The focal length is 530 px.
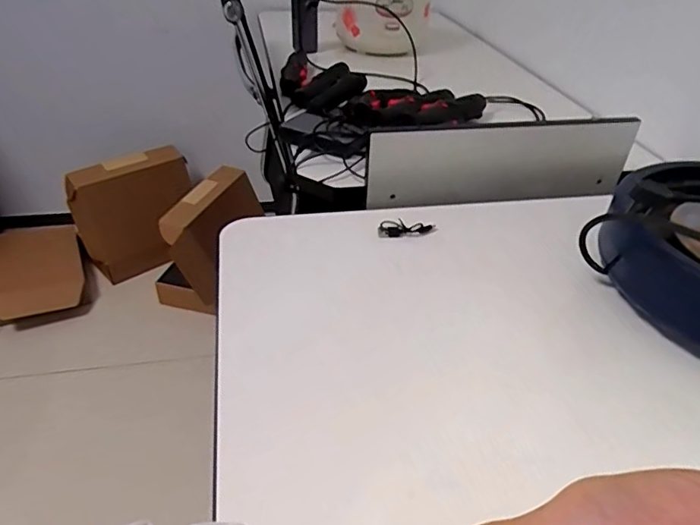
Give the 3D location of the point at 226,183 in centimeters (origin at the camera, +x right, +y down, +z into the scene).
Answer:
(-35.7, -22.7, 152.1)

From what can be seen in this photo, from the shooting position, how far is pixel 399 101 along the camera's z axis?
0.892m

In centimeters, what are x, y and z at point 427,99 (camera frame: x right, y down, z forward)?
(13.4, -28.1, 90.5)

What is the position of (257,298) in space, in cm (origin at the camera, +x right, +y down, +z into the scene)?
(-11.3, 4.4, 64.7)

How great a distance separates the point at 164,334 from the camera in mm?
1472

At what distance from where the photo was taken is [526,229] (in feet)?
2.159

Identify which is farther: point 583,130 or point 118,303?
point 118,303

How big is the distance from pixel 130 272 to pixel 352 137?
1.150 meters

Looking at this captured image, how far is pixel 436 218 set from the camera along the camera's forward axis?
0.646 metres

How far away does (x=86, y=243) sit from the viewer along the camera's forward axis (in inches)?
65.80

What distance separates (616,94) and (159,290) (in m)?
1.447

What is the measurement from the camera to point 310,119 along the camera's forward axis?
2.757 ft

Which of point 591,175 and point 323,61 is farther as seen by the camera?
point 323,61

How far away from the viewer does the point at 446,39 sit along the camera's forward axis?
124.5cm

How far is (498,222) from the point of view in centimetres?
65.8

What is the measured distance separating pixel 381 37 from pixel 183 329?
927mm

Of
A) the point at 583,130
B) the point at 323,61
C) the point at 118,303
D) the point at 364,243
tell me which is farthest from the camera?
the point at 118,303

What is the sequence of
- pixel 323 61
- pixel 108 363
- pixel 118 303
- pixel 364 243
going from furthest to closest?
pixel 118 303
pixel 108 363
pixel 323 61
pixel 364 243

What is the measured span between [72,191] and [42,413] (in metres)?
0.635

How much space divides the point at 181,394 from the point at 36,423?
0.378 meters

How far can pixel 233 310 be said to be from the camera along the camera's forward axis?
642 mm

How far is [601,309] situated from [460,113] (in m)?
0.446

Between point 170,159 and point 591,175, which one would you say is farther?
point 170,159
